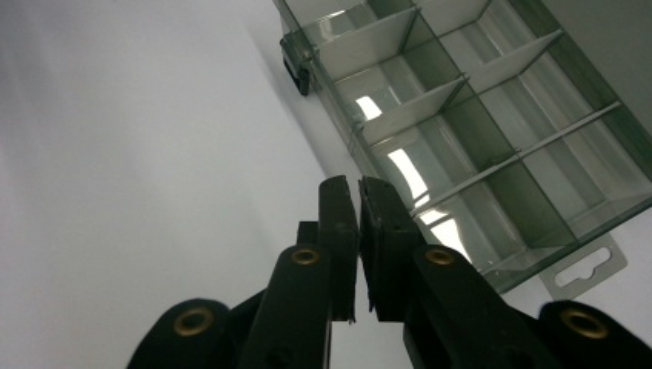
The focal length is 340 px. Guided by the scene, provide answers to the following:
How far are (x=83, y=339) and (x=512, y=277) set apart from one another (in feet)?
0.71

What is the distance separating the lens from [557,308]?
59mm

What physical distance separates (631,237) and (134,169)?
29.4cm

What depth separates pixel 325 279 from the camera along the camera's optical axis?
0.06 m

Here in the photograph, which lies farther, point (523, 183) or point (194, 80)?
point (194, 80)

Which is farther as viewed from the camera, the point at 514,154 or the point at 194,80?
the point at 194,80

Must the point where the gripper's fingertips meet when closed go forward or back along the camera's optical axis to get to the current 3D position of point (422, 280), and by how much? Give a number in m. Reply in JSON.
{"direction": "back", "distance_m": 0.048}

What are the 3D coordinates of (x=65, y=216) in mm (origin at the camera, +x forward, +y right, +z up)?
(189, -148, -18)

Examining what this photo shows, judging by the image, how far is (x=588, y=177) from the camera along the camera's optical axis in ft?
0.66

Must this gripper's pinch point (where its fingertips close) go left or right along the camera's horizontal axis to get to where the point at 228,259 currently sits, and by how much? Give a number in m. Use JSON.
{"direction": "left", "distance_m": 0.063}

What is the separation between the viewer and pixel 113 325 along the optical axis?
0.573ft

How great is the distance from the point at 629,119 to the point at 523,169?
0.07 m

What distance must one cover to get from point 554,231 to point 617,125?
0.238ft

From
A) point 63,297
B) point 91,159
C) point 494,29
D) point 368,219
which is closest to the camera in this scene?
point 368,219

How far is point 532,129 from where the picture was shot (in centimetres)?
20.9

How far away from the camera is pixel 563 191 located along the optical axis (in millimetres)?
198

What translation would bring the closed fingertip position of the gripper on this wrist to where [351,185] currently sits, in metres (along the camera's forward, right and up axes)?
(0.086, 0.007, 0.006)

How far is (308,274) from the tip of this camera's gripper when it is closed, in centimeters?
5.0

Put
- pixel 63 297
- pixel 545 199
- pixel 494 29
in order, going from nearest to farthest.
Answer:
1. pixel 545 199
2. pixel 63 297
3. pixel 494 29

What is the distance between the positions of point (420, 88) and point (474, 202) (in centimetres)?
7.9

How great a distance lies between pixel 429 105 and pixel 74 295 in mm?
219

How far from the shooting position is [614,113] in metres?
0.17

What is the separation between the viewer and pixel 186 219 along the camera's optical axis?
190mm

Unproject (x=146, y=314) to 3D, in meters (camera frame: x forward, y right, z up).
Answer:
(0.177, -0.095, -0.069)

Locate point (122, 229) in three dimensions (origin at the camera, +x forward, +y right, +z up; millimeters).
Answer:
(188, -115, -26)

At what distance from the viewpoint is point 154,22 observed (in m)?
0.23

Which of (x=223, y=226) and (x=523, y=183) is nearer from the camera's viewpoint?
(x=523, y=183)
